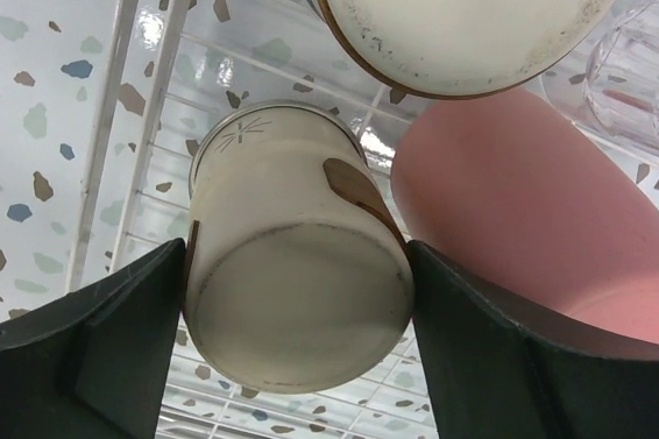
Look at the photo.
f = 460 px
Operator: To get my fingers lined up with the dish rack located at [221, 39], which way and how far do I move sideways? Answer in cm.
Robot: Left by 3.7 centimetres.
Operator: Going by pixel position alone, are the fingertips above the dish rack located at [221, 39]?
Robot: No.
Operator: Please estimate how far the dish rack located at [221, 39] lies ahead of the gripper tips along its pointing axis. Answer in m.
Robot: About 0.120 metres.
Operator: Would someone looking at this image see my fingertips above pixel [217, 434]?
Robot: Yes.
